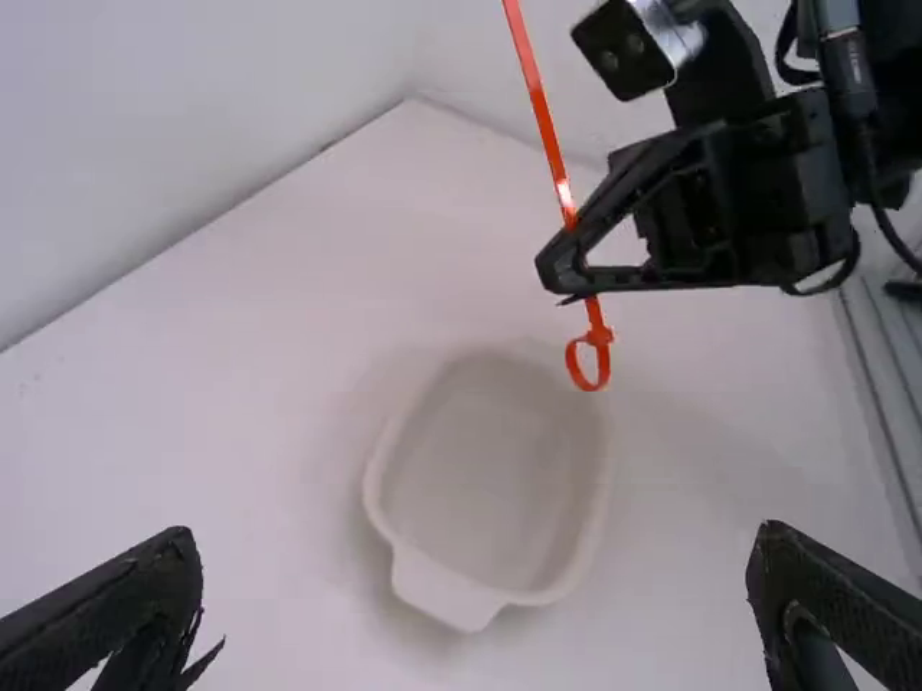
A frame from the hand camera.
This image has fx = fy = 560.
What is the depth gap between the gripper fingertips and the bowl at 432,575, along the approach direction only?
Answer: 14.5 cm
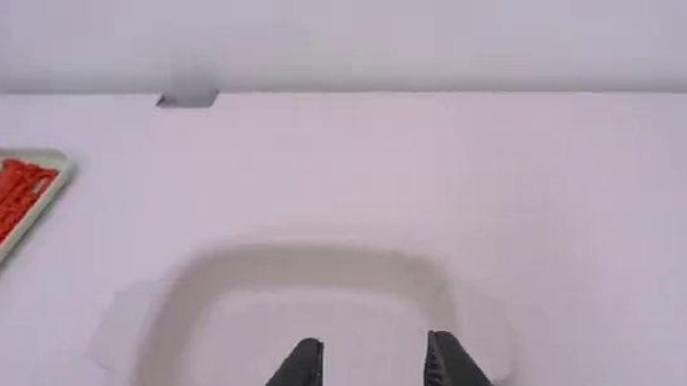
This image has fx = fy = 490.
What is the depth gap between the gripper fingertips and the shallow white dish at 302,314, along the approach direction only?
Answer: 19.1 cm
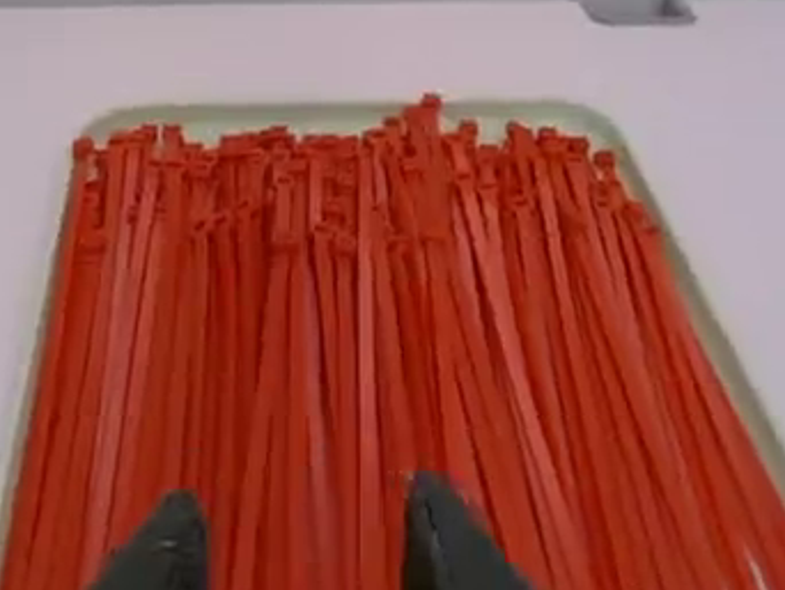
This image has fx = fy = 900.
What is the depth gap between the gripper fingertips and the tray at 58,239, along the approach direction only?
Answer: 25.9 cm
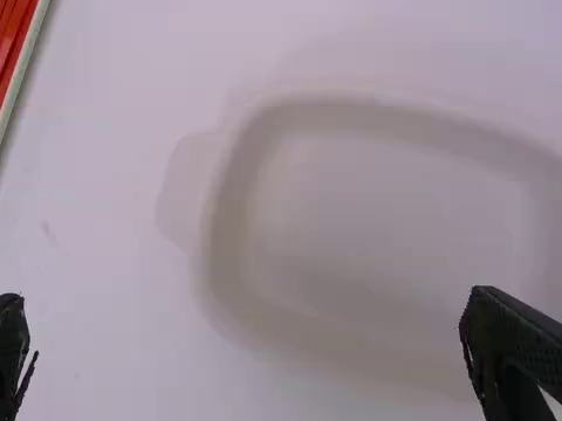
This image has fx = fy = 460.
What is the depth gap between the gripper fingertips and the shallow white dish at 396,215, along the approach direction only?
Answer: 14.5 cm
